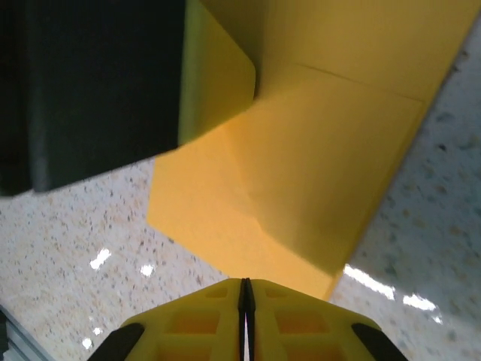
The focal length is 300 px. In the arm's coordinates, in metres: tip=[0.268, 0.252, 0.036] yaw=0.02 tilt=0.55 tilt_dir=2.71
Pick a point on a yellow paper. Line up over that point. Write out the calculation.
Yellow paper: pixel (273, 195)
Going straight down, the gripper lands at: (280, 255)
Error right in the image ~ -0.003 m
Error up in the image ~ 0.024 m
Image right, in the arm's axes = (cos(yaw), sin(yaw)) = (cos(0.02), sin(0.02)) = (1.000, 0.020)
Image up, in the arm's axes = (-sin(yaw), cos(yaw)) = (-0.020, 1.000)
Move = error right * image right + error up * image up = -0.003 * (1.000, 0.020) + 0.024 * (-0.020, 1.000) = (-0.003, 0.024) m
Target = tip + move = (0.268, 0.252) + (-0.003, 0.024) = (0.265, 0.276) m
Distance to move = sqrt((-0.003)**2 + 0.024**2) = 0.024 m
Lined up before the move (within 0.02 m)? 0.024 >= 0.02, so no
